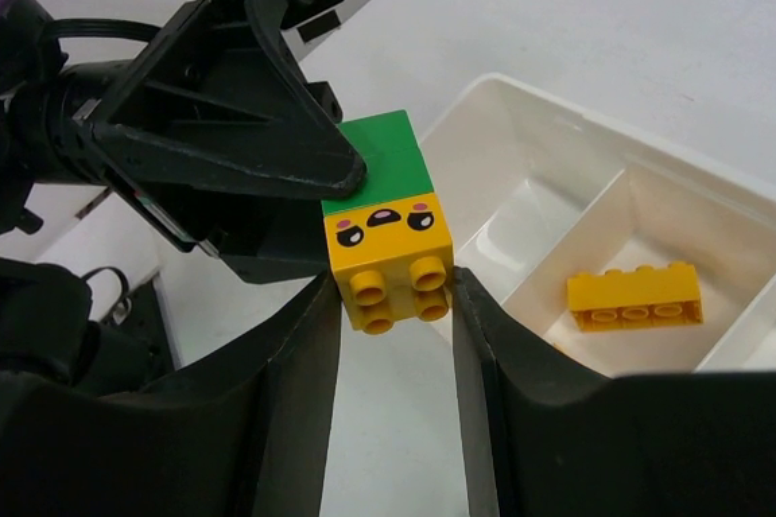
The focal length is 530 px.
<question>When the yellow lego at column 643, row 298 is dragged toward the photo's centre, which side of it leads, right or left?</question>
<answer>left</answer>
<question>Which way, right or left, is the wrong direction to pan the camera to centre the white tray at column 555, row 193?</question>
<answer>left</answer>
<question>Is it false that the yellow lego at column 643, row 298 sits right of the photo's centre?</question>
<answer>no</answer>
